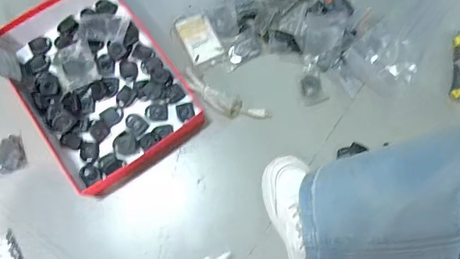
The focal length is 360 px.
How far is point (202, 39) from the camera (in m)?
0.65
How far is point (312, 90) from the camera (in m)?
0.64
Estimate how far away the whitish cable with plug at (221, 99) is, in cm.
61.7
